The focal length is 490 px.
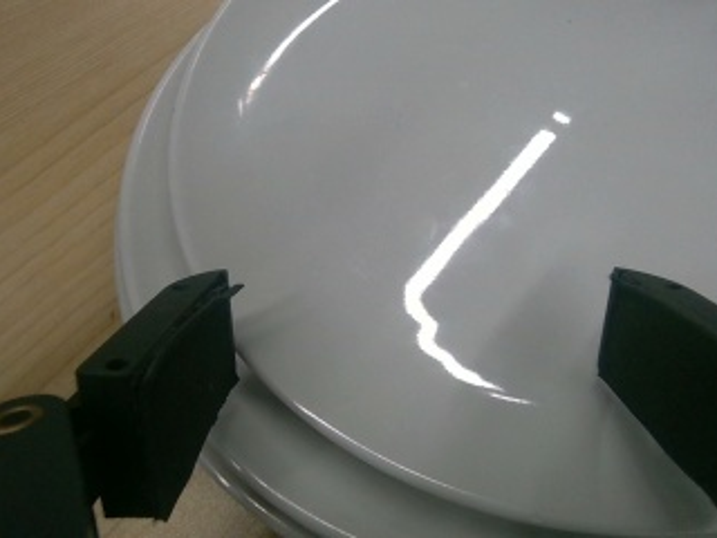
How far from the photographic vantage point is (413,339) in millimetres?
110

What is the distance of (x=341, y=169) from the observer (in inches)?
5.77

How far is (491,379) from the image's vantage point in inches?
3.96

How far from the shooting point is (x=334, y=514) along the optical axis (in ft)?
0.287

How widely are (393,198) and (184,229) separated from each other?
57 millimetres

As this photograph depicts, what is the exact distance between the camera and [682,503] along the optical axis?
0.270 ft

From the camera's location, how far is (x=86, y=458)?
0.064 m

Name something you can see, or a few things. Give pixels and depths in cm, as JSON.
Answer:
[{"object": "top plate", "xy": [471, 225], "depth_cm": 13.1}, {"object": "plate beneath", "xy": [261, 471], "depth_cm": 9.3}]

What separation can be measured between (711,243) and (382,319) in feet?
0.280

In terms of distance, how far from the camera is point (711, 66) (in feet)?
0.523

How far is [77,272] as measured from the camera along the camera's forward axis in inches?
5.74

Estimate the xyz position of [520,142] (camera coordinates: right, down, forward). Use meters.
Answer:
(0.050, -0.039, 0.149)

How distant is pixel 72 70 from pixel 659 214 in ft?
0.680

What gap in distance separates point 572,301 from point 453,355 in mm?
32

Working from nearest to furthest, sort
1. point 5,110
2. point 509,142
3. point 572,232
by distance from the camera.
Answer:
point 572,232, point 509,142, point 5,110

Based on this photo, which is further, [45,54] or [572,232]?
[45,54]

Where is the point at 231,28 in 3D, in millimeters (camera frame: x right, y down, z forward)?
(-44, -84, 169)

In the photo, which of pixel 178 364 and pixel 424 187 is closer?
pixel 178 364
